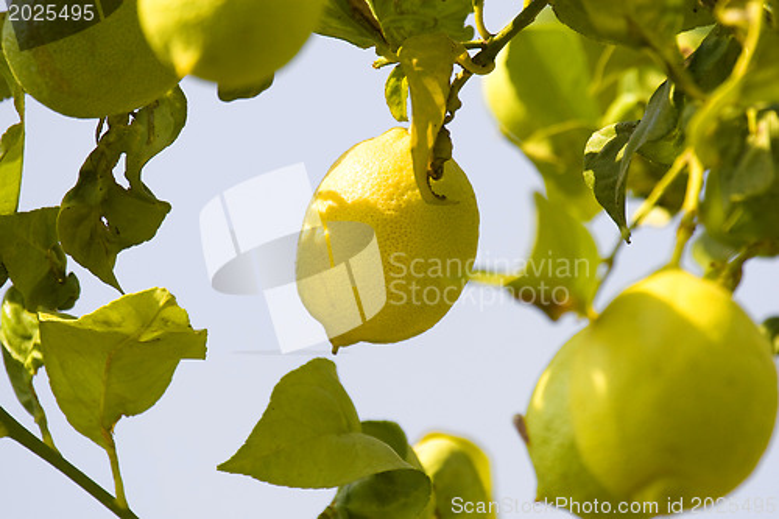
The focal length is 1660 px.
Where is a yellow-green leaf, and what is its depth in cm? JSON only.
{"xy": [117, 359], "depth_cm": 66.0}
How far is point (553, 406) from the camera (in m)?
0.51
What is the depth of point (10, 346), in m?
0.75
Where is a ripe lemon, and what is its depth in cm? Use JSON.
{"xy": [384, 245], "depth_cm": 62.2}
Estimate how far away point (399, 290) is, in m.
0.63
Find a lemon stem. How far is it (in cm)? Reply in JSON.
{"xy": [689, 209], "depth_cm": 51.4}
